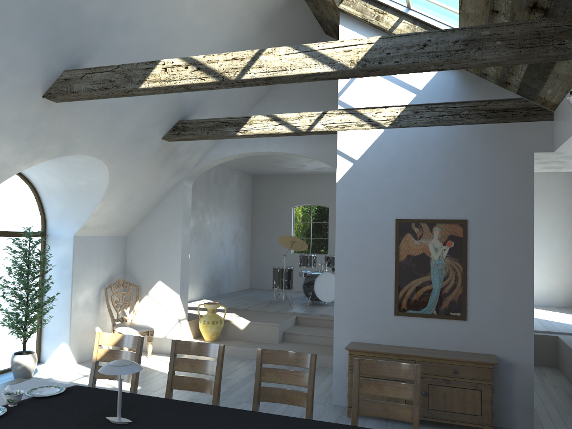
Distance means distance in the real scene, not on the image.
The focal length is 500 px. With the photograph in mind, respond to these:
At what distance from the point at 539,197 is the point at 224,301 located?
7144 mm

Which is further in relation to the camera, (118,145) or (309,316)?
(309,316)

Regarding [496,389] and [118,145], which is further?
[118,145]

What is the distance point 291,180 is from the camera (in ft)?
41.4

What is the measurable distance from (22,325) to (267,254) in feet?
23.1

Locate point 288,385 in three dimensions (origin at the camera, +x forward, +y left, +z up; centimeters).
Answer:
(620, -3, -214)

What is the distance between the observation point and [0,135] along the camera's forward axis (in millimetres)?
4626

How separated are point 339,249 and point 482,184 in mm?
1668

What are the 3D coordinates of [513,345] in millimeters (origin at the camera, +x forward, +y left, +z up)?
(4980, -2289, -1317)

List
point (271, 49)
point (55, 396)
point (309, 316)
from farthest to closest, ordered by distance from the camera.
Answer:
point (309, 316) → point (271, 49) → point (55, 396)

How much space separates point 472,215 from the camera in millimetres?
5165

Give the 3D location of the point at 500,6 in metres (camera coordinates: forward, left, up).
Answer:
(3.57, -1.55, 1.50)

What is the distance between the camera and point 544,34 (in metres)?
3.24

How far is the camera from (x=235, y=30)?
5.69 metres

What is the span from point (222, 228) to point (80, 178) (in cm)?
504

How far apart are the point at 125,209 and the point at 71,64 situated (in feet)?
10.2

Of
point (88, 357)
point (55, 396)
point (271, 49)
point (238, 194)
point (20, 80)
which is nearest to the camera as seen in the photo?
point (55, 396)

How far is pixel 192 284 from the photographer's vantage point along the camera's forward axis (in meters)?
10.1

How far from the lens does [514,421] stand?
4.94 m

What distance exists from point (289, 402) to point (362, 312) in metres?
2.04

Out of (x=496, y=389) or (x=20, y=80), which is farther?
(x=496, y=389)

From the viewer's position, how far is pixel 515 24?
3.30 metres

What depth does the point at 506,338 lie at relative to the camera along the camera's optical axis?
16.4ft
